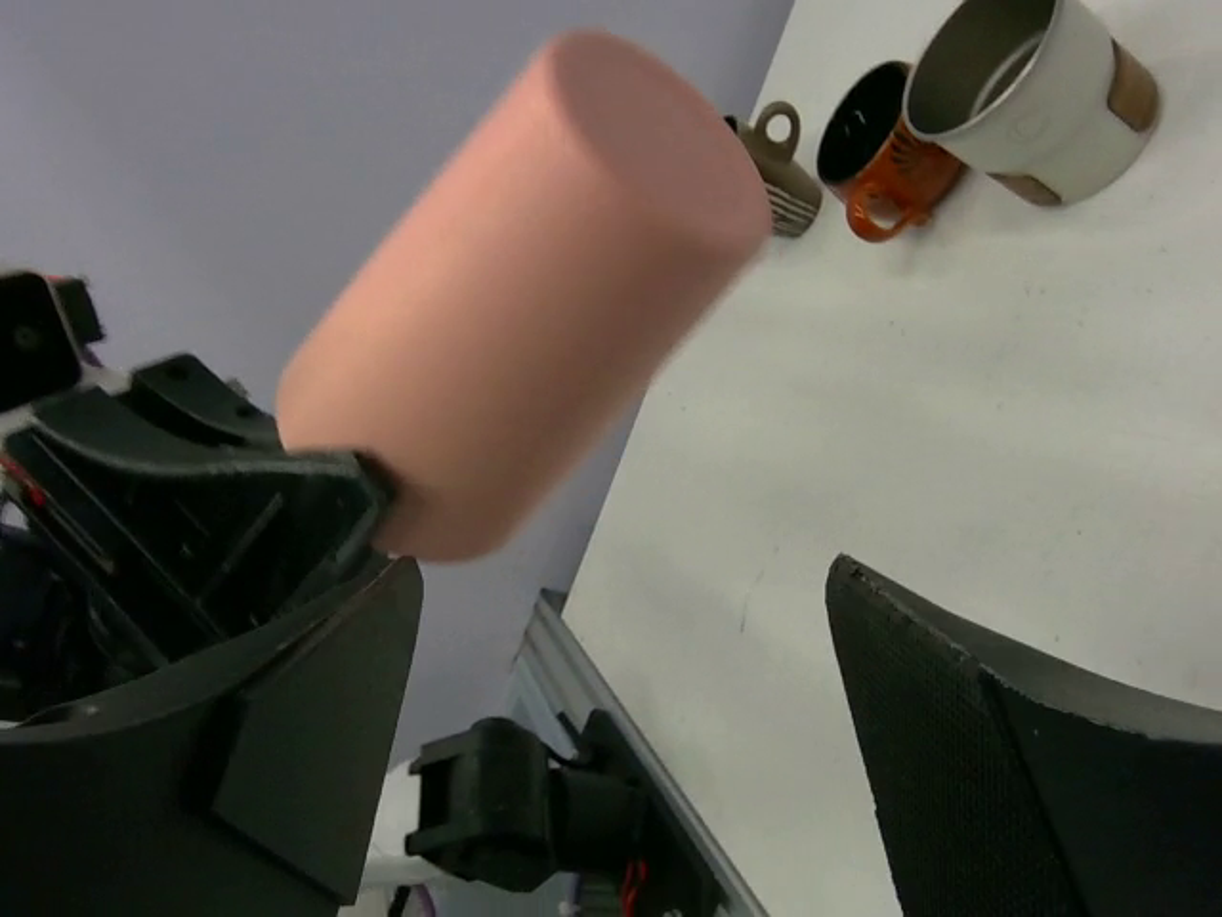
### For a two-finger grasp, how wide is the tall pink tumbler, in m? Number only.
0.068

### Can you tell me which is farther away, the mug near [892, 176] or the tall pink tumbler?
mug

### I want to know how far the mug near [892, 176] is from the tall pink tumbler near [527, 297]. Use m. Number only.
0.322

